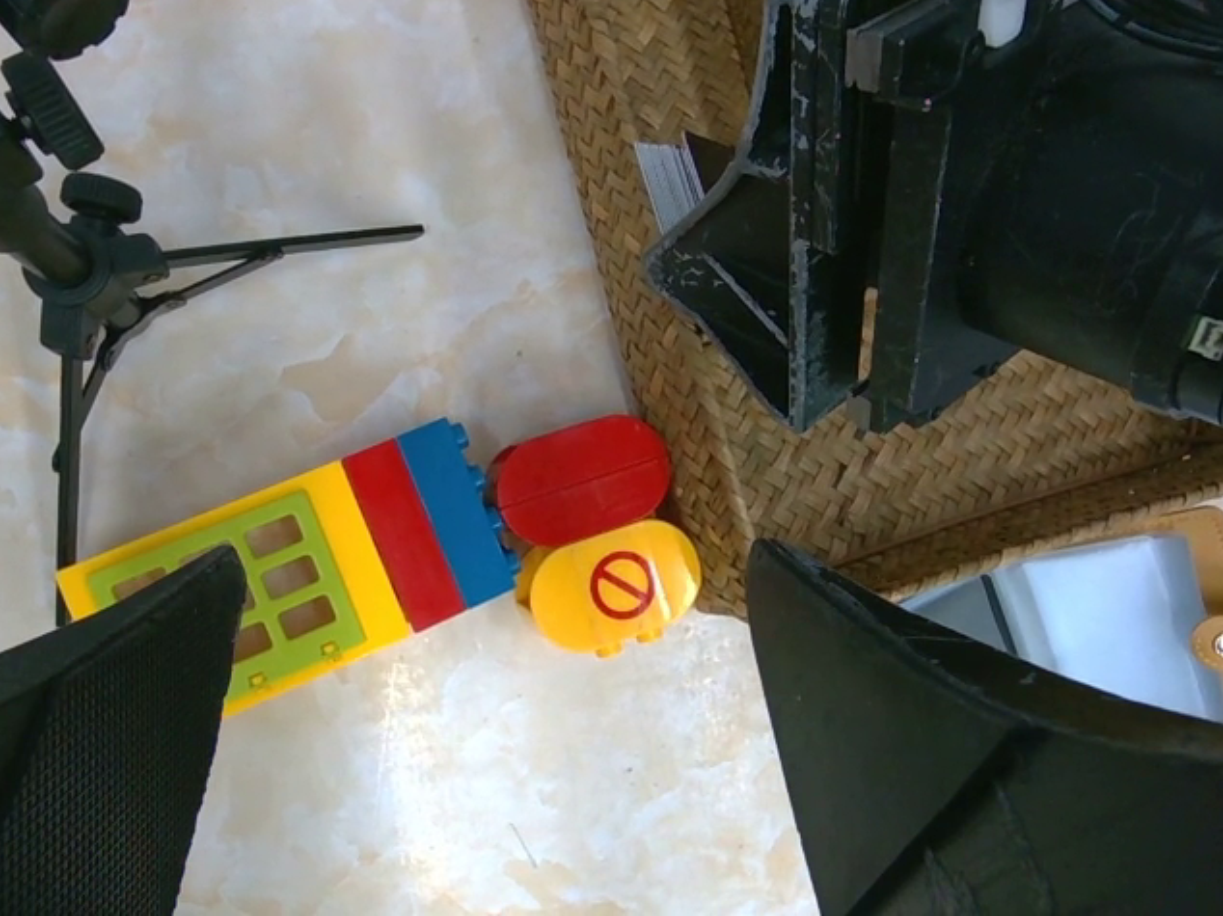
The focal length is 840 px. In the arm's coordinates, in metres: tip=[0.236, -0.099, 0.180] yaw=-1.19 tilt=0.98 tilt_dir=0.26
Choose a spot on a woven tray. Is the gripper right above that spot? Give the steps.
Woven tray: at (1046, 463)
Spot straight below the gripper: (431, 548)
Gap right in the picture ≈ 0.269 m
Gap up in the picture ≈ 0.034 m
Picture right, in the arm's axes = (cos(yaw), sin(yaw)) = (cos(-1.19), sin(-1.19)) = (0.372, -0.928)
Picture up, in the arm's axes = (-sin(yaw), cos(yaw)) = (0.928, 0.372)
Move = gap right · picture right + gap up · picture up = 0.269 · (0.372, -0.928) + 0.034 · (0.928, 0.372) = (0.132, -0.237) m
New position = tip + move = (0.236, -0.099) + (0.132, -0.237) = (0.368, -0.336) m
Length of the move = √(0.132² + (-0.237)²) = 0.271 m
Lined up (within 0.02 m)? 0.271 ≥ 0.02, so no
